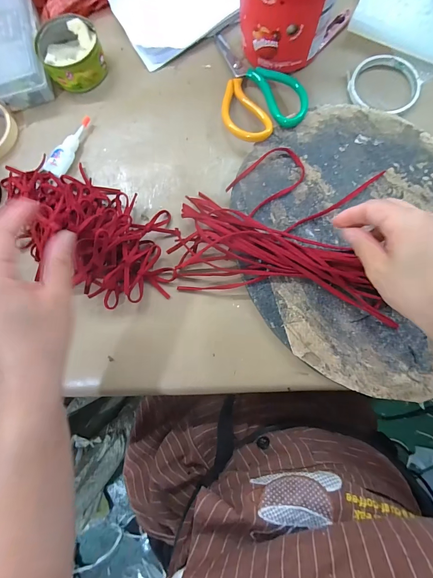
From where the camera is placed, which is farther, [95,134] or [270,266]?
[95,134]

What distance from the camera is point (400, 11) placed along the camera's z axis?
0.37 metres

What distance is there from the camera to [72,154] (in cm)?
38.7

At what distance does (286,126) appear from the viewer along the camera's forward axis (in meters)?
0.37

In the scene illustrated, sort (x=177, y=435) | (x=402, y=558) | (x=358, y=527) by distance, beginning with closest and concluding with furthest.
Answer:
(x=402, y=558)
(x=358, y=527)
(x=177, y=435)

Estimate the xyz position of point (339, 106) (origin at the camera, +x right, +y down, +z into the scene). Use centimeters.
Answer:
(15.5, -22.9, 36.8)

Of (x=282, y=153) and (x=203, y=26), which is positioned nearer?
(x=282, y=153)

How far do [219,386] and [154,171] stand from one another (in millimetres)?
283

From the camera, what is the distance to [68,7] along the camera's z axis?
40.4 cm

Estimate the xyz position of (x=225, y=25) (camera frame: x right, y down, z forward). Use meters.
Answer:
(0.012, -0.371, 0.413)

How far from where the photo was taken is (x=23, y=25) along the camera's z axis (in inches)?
14.82

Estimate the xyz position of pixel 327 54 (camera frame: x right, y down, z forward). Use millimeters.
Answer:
(156, -329, 413)

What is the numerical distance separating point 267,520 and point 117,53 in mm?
587

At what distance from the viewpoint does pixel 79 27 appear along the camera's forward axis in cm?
38.0

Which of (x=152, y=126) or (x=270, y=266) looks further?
(x=152, y=126)

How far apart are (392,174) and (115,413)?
77.0cm

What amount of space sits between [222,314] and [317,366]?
0.12 meters

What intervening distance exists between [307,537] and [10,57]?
0.61 metres

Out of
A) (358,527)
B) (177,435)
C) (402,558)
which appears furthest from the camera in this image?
(177,435)

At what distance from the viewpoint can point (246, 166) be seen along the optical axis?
36.0 cm

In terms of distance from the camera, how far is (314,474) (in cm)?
27.3

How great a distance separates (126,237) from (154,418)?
10.57 inches

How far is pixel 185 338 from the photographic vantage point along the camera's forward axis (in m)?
0.34
